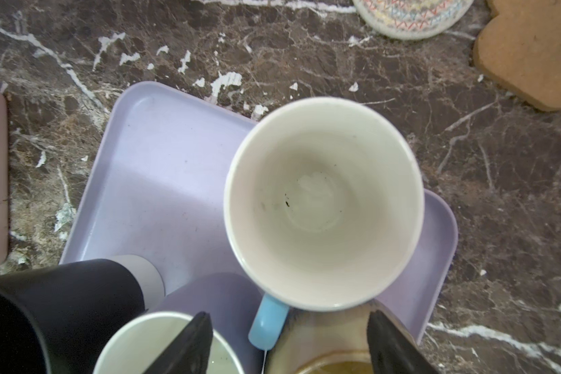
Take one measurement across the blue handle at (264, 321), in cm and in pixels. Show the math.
True span ≈ 1.4 cm
Opposite edges: (254, 318), (282, 328)
Apparent span = √((282 − 254)² + (328 − 318)²) = 30 px
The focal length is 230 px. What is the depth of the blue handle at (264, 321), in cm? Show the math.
Depth = focal length × true span / apparent span = 230 × 1.4 / 30 = 10.7 cm
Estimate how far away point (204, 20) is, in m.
0.212
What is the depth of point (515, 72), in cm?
18.3
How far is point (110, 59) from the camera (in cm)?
21.9
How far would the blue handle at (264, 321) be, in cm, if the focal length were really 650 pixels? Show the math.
Depth = focal length × true span / apparent span = 650 × 1.4 / 30 = 30.3 cm
